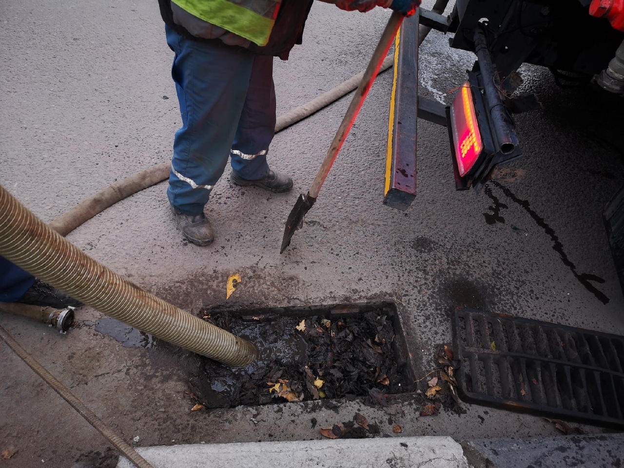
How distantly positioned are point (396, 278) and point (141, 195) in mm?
1739

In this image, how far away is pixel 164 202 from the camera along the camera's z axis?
2619 millimetres

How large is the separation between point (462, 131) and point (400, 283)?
37.3 inches

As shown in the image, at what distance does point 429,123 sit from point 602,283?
1779 mm

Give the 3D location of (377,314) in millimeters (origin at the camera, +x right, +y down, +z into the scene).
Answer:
(382, 473, 2332)

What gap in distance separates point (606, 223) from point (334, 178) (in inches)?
71.5

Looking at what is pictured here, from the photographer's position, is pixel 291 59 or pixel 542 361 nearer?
pixel 542 361

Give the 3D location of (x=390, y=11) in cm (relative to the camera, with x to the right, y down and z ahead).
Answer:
(91, -259, 464)

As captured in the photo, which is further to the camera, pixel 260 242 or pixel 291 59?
pixel 291 59

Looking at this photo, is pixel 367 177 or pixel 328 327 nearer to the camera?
pixel 328 327

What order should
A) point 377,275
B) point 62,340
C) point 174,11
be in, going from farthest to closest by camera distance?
point 377,275 > point 62,340 > point 174,11

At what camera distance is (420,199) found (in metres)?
2.91

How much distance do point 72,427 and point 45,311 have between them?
0.59 m

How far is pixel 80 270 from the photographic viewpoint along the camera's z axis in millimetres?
1389

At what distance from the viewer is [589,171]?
130 inches

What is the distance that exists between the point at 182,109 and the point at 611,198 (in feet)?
9.51

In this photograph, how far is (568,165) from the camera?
3.33 m

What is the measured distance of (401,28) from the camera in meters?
2.73

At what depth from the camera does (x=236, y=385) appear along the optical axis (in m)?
2.06

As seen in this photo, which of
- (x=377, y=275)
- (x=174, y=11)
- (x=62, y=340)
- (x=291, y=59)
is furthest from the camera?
(x=291, y=59)

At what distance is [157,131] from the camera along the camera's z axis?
303 centimetres

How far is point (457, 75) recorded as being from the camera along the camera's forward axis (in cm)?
399

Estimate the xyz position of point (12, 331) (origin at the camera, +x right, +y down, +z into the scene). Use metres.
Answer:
(-1.49, 0.49, 1.98)
